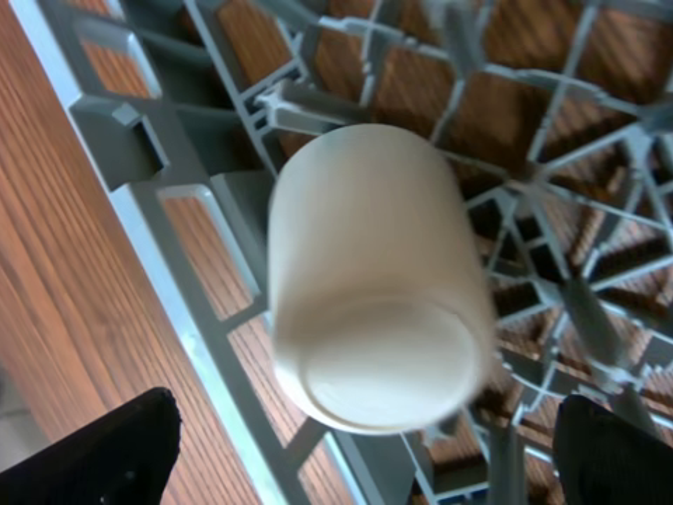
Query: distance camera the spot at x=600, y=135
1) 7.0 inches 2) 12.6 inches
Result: 1
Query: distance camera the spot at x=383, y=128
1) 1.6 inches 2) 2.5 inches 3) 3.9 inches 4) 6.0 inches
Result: 4
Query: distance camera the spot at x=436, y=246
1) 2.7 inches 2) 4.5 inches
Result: 2
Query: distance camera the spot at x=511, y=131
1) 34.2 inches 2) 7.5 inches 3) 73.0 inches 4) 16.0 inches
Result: 2
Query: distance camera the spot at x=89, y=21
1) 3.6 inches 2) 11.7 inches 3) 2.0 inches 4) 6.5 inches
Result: 4
